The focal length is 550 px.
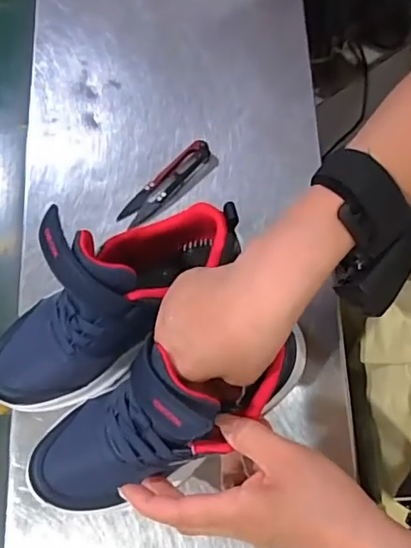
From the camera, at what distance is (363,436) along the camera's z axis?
1.494ft

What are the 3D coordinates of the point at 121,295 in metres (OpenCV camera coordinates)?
(-0.054, 0.014, 0.354)

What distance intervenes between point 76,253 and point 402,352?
261 mm

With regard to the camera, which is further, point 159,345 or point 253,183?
point 253,183

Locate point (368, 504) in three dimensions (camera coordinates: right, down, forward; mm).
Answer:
(91, 129, 291)

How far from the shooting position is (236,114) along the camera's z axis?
53.6cm

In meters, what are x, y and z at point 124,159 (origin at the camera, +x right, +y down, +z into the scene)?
(-0.075, -0.105, 0.521)

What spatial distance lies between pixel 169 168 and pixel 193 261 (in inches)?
3.84

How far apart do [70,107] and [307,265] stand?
34.7 centimetres

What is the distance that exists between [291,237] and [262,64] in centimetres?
31.7

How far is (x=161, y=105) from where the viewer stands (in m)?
0.54

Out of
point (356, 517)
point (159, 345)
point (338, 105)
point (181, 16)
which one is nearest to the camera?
point (356, 517)

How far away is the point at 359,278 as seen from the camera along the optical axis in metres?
0.33

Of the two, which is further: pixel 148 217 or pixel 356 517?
pixel 148 217

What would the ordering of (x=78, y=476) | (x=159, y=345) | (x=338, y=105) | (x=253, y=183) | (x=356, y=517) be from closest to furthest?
(x=356, y=517), (x=159, y=345), (x=78, y=476), (x=253, y=183), (x=338, y=105)

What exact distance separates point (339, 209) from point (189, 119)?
0.28 meters

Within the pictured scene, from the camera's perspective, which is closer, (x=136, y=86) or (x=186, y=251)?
(x=186, y=251)

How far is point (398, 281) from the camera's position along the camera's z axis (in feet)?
1.10

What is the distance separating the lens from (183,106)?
0.54m

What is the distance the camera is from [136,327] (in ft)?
1.24

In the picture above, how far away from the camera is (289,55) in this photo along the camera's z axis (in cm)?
55.4

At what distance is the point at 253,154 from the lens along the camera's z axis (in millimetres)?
516

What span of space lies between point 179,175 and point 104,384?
0.641 ft
